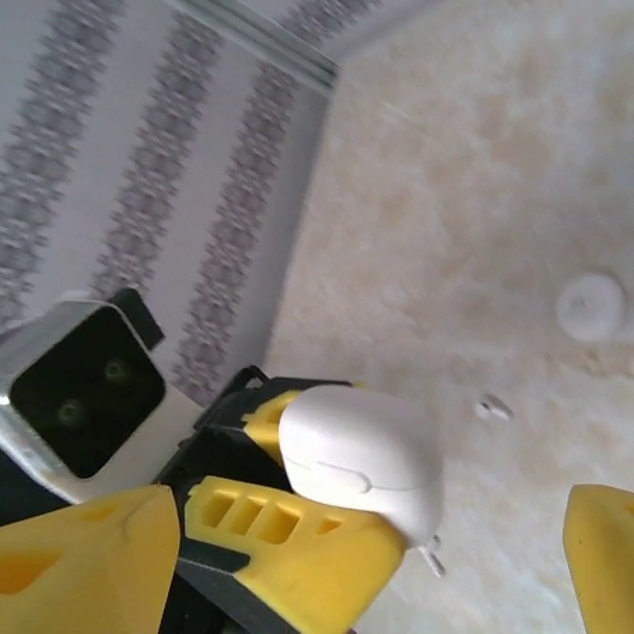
<question>If the flat round white disc were pushed to the left in the image, would it end up nearer the photo's centre?</question>
<answer>Yes.</answer>
<question>Where would you grab the flat round white disc, its left or right side, to pull it in toward the middle of the image?</question>
<answer>Left.</answer>
